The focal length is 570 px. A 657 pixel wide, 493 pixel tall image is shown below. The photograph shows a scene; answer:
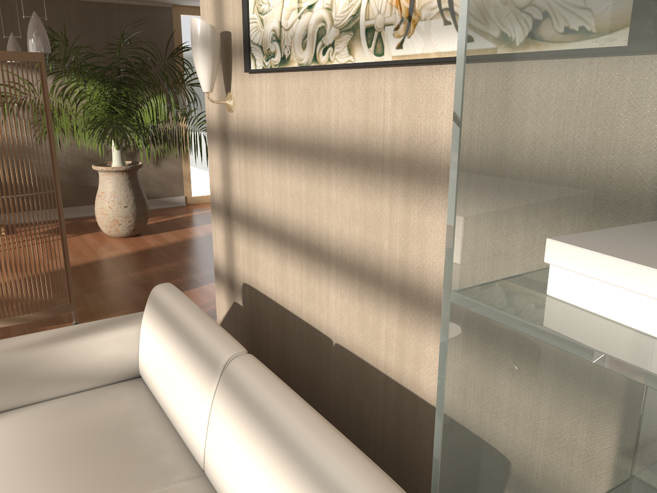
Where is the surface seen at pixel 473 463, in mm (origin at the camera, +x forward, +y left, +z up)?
(545, -138, -207)

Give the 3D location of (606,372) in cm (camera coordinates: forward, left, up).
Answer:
(64, -31, -14)

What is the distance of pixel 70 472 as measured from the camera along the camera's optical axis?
1612 mm

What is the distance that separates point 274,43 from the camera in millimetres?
1926

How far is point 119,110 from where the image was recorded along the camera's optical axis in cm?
540

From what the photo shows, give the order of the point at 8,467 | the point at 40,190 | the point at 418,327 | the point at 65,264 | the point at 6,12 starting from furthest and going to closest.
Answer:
the point at 40,190, the point at 6,12, the point at 65,264, the point at 8,467, the point at 418,327

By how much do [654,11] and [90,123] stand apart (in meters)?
5.70

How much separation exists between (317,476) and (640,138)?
0.88 metres

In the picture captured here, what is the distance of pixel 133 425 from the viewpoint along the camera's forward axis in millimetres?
1840

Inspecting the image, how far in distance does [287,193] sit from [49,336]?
3.31 ft

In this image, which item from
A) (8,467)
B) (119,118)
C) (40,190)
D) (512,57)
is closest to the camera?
(512,57)

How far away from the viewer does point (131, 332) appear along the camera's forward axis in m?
2.15

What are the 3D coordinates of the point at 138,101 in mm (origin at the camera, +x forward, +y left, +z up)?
(5629, 1876, 1438)

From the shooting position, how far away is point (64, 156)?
6451mm

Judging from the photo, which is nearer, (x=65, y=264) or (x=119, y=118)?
(x=65, y=264)

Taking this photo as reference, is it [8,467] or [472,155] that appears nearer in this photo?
[472,155]

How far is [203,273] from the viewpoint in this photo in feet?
15.2

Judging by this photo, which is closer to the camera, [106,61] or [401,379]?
[401,379]

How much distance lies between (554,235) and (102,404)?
1825mm

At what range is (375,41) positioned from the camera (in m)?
1.47

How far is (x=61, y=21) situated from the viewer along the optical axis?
6.13 m

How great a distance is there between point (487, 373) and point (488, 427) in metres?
0.06

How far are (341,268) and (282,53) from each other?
74 cm
